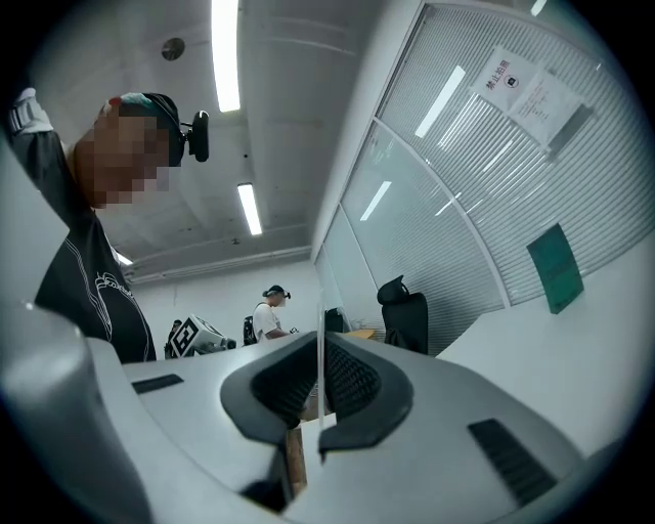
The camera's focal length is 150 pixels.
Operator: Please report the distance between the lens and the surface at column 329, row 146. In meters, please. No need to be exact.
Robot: It's 1.9 m away.
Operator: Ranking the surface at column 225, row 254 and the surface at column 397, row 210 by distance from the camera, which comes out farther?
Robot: The surface at column 225, row 254, by depth.
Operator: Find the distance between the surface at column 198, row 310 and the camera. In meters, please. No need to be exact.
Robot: Roughly 3.0 m from the viewpoint.
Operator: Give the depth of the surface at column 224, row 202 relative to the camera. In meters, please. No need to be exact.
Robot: That's 2.9 m.
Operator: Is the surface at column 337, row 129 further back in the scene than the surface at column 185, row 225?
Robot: No
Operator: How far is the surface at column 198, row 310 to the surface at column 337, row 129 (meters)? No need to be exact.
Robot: Approximately 4.6 m.
